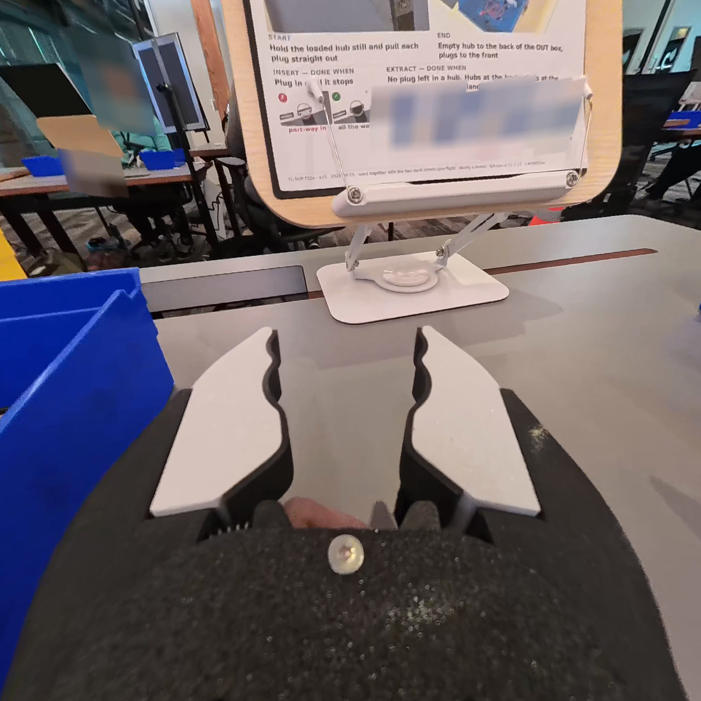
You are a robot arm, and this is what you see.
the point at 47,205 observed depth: 185cm
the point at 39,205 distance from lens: 185cm
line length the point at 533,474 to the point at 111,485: 9cm
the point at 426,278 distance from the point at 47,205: 262cm
